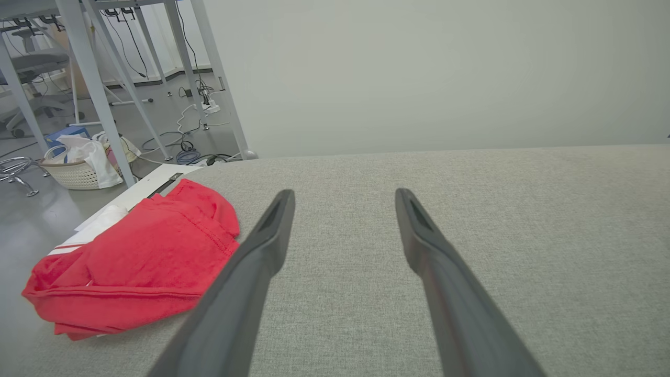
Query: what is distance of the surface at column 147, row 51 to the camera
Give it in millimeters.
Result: 2136
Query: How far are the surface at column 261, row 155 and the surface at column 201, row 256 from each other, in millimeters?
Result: 523
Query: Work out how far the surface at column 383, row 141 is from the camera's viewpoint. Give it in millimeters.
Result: 687
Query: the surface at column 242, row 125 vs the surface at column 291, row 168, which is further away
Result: surface at column 242, row 125
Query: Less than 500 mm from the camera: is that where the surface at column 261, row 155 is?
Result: Nope.
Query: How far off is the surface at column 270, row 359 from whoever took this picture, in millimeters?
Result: 204
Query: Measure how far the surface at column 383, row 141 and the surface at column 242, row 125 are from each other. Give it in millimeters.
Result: 393
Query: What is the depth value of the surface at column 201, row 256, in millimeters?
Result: 271
